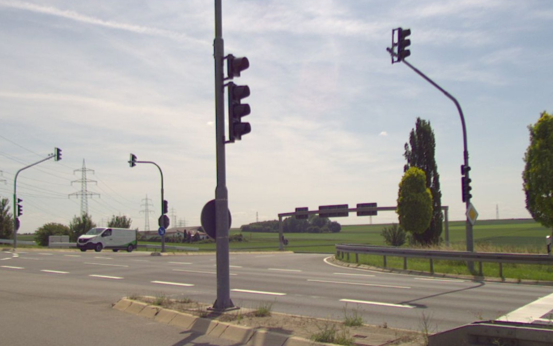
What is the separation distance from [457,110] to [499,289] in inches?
273

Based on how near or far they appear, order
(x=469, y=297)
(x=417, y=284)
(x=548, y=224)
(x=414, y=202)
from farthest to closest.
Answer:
(x=414, y=202) → (x=548, y=224) → (x=417, y=284) → (x=469, y=297)

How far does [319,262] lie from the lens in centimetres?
2871

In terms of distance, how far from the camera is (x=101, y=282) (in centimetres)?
1384

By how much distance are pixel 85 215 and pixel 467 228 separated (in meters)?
63.3

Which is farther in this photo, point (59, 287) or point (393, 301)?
point (59, 287)

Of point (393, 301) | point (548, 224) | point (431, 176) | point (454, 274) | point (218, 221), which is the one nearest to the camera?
point (218, 221)

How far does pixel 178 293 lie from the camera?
11.8 m

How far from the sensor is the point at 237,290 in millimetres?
12485

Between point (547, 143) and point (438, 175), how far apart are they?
23739mm

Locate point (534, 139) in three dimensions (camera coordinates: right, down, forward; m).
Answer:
(9.98, -1.24, 21.16)

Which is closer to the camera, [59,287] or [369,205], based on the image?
[59,287]

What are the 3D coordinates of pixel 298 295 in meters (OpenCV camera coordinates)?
(0.50, 2.67, 11.52)

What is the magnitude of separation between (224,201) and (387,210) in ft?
216

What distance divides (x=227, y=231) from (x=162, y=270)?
41.1 feet

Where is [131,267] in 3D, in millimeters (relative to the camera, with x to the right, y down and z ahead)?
(-6054, 3828, 20891)

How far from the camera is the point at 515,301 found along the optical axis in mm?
11173

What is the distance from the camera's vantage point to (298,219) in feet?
261

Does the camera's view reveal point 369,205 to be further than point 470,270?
Yes

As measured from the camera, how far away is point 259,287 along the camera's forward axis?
13285mm

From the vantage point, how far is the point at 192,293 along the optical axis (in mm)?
11727

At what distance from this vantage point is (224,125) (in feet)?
25.7

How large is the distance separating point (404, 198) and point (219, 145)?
2883 cm
